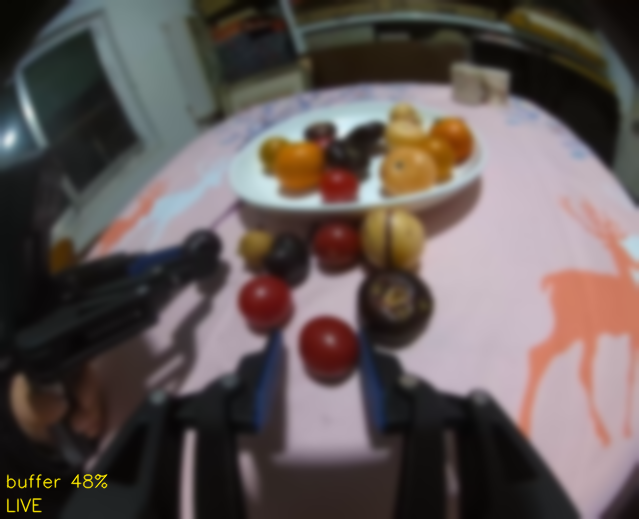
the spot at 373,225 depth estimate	5.1 in
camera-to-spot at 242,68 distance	46.1 in
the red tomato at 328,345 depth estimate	4.1 in
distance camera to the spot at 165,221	10.6 in
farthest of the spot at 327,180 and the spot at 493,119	the spot at 493,119
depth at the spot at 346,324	4.5 in
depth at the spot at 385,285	4.8 in
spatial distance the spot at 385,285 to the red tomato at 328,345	1.7 in
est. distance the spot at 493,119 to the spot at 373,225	15.2 in
